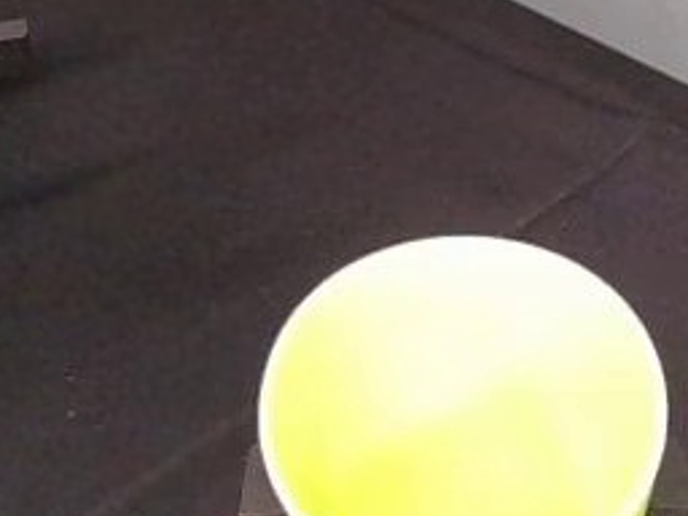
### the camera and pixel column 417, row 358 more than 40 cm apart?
no

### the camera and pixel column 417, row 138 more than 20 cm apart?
yes

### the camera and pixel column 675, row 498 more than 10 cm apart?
yes

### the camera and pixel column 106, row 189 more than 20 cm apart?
yes

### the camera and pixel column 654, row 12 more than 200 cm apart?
no

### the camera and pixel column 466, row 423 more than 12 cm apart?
yes

